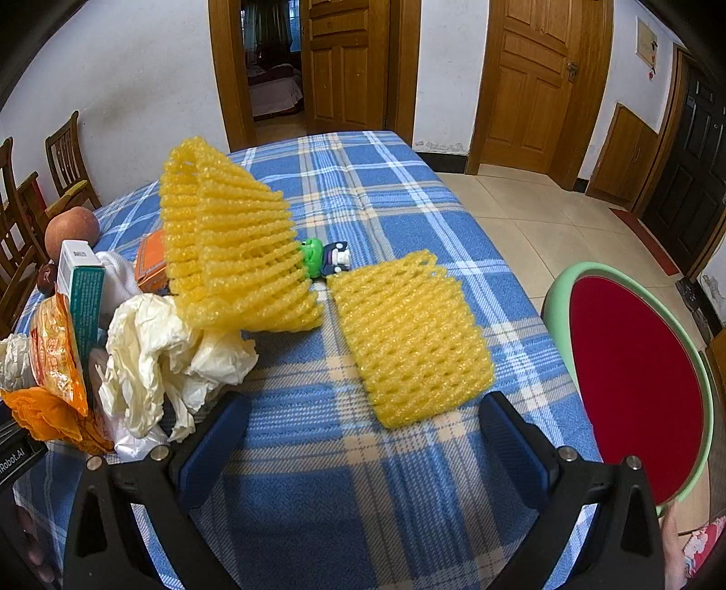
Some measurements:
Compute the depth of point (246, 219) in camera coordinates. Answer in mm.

95 millimetres

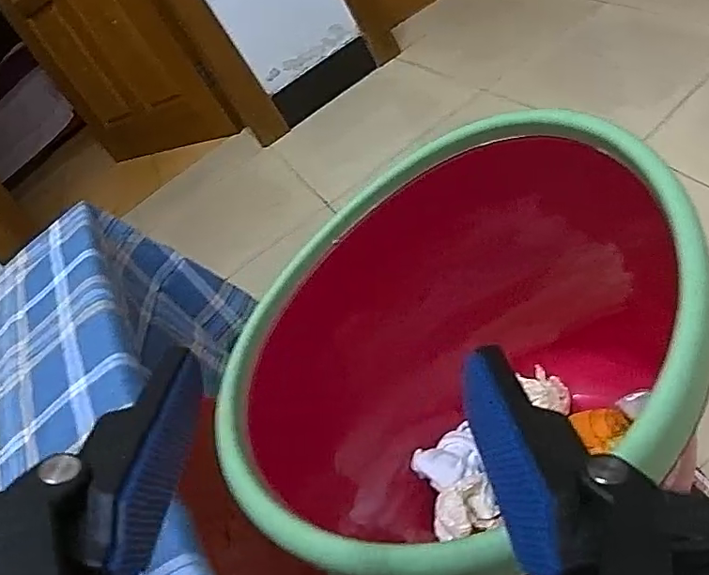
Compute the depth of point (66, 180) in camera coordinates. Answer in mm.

2575 millimetres

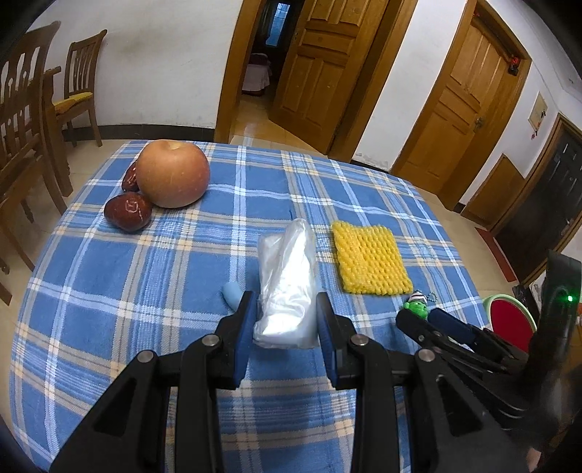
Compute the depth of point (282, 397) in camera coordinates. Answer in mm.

120 millimetres

